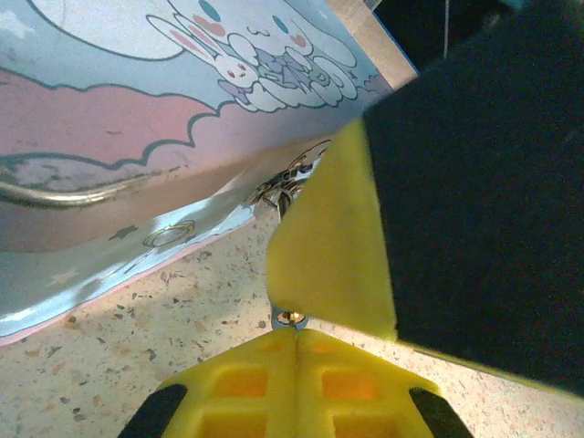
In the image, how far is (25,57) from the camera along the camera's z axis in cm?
5.3

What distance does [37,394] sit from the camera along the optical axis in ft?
0.30

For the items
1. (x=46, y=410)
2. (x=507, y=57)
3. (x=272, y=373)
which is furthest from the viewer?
(x=46, y=410)

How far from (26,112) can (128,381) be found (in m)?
0.09

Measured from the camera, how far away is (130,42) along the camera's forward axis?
7.0cm

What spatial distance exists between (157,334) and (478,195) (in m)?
0.11

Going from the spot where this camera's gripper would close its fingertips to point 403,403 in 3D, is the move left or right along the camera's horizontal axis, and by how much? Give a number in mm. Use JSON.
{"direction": "right", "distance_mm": 17}

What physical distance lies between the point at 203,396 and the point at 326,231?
36 millimetres

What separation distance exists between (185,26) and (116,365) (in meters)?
0.10

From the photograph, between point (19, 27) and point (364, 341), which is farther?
point (364, 341)

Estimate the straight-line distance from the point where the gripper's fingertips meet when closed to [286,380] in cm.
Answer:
2.7

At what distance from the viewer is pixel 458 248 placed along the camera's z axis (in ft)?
0.15

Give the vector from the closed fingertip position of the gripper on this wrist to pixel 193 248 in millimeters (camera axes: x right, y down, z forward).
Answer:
(-40, -22, 47)

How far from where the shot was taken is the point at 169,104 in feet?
0.22

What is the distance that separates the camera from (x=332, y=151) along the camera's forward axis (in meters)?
0.06

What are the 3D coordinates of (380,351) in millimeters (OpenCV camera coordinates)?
(45, 68, 180)

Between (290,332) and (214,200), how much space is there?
3.7 cm

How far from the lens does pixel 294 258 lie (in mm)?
70

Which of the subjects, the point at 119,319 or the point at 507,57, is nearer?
the point at 507,57

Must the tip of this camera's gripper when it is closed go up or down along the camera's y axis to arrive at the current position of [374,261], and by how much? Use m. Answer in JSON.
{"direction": "up", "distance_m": 0.028}

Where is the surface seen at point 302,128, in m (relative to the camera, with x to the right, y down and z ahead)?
(0.003, -0.025, 0.097)

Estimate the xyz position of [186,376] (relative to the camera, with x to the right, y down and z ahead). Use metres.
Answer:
(-0.020, 0.030, 0.068)

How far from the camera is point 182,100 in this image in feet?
0.23

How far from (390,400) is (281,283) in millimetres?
29

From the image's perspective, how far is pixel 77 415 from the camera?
0.09m

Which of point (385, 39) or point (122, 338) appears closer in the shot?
point (122, 338)

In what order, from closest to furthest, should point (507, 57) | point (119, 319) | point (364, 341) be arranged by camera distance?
point (507, 57) → point (119, 319) → point (364, 341)
